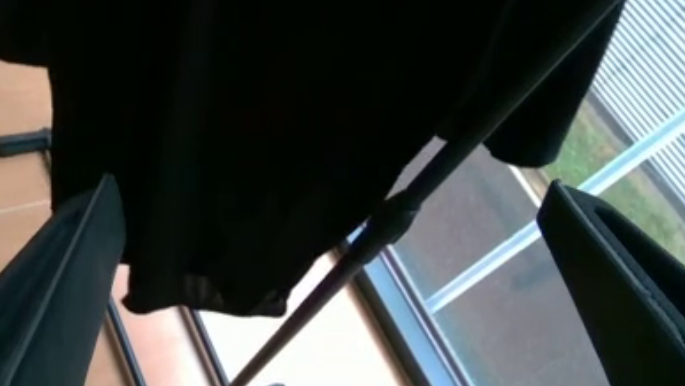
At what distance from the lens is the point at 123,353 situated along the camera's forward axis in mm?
1064

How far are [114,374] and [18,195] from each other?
1.424 ft

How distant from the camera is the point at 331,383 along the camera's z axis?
1210mm

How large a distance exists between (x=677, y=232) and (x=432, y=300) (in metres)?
0.575

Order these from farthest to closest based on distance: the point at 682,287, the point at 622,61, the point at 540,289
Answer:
the point at 540,289 → the point at 622,61 → the point at 682,287

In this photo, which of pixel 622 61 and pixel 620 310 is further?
pixel 622 61

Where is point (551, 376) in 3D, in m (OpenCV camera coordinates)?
(0.454, 0.405, 1.275)

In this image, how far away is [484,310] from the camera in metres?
1.355

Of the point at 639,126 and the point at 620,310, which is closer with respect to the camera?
the point at 620,310

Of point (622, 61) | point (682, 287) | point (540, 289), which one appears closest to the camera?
point (682, 287)

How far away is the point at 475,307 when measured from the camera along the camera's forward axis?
4.487 ft

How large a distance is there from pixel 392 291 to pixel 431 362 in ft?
0.608

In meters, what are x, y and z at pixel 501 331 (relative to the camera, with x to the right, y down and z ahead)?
(0.361, 0.322, 1.335)

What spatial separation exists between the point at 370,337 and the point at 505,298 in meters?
0.313

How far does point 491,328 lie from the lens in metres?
1.353

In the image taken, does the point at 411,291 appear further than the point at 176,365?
Yes

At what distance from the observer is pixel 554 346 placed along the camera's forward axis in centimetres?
124.1

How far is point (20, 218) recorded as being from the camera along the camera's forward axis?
111.7 cm

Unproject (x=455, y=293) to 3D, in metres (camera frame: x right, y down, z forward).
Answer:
(0.268, 0.244, 1.401)

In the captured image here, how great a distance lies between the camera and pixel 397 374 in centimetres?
129.0

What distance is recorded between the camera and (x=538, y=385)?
130.0cm

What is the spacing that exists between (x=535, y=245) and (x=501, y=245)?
0.254ft

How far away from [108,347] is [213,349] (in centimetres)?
20.7
